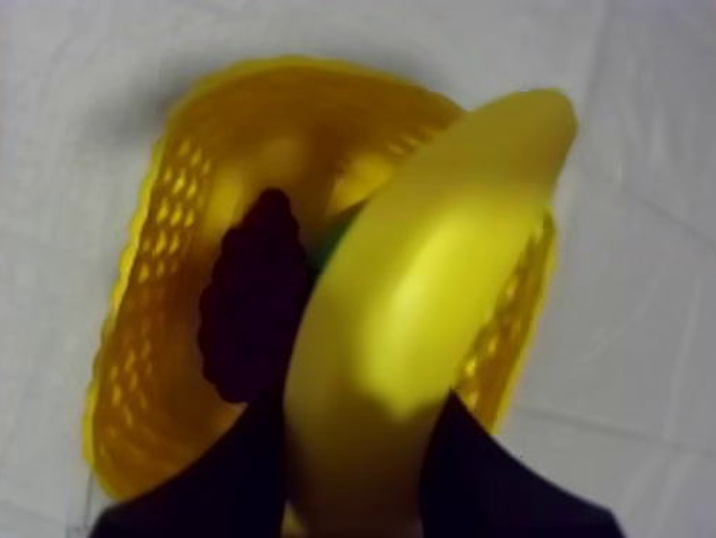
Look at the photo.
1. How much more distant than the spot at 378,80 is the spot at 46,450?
Around 7.7 centimeters, I think.
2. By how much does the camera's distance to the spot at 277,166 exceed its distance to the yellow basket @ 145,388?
It's 4.2 centimeters deeper.
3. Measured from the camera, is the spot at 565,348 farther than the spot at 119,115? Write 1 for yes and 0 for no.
1
